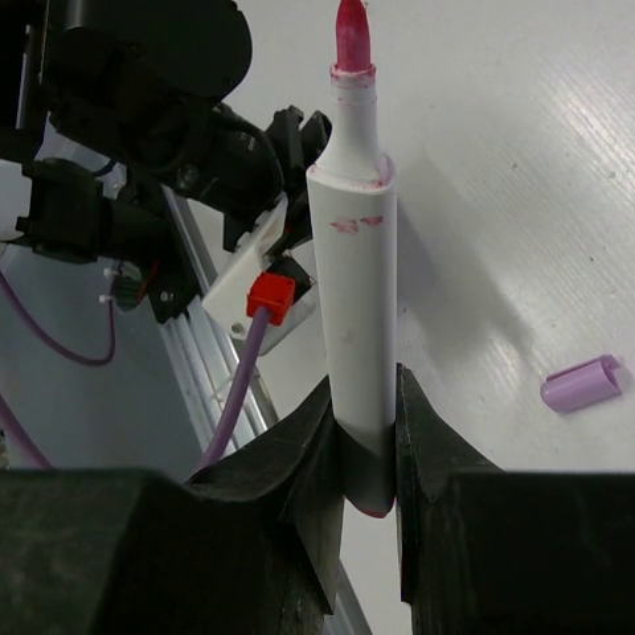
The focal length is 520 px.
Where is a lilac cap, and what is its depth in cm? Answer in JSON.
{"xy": [572, 389], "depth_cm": 29.5}
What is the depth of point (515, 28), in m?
0.355
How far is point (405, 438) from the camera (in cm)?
9.4
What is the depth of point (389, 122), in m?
0.410
